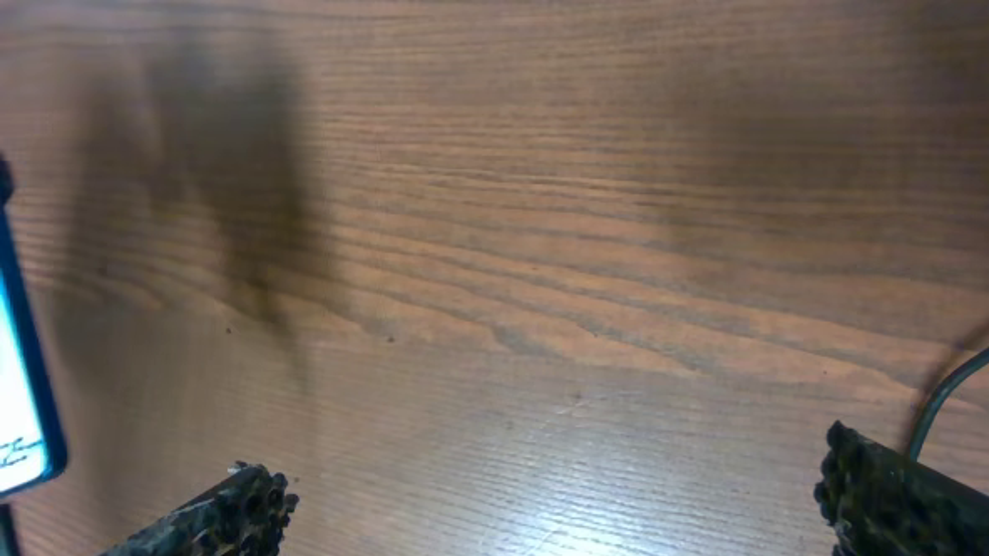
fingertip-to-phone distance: 20.1 centimeters.
